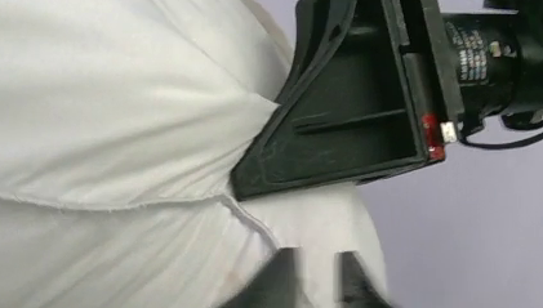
By my estimate, the surface at (89, 59) is 200 millimeters from the camera.
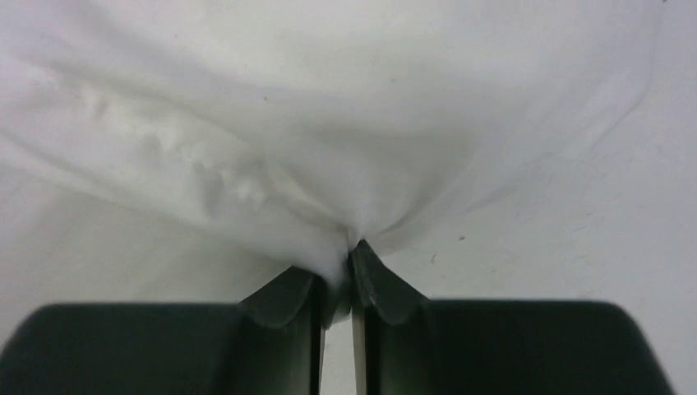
By my estimate, the surface at (287, 285) is 91 millimeters from the camera.
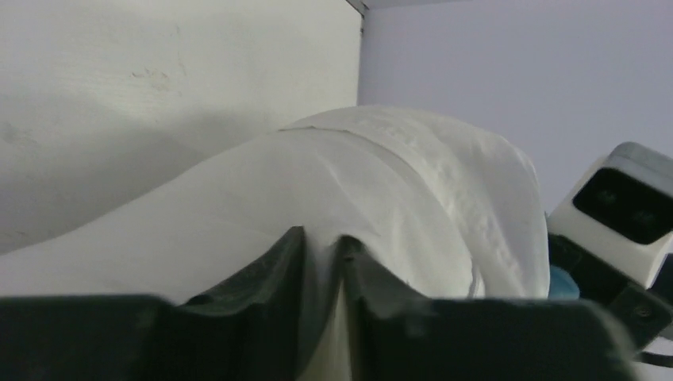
By my estimate, the surface at (309, 52) is 564 millimeters from the camera.
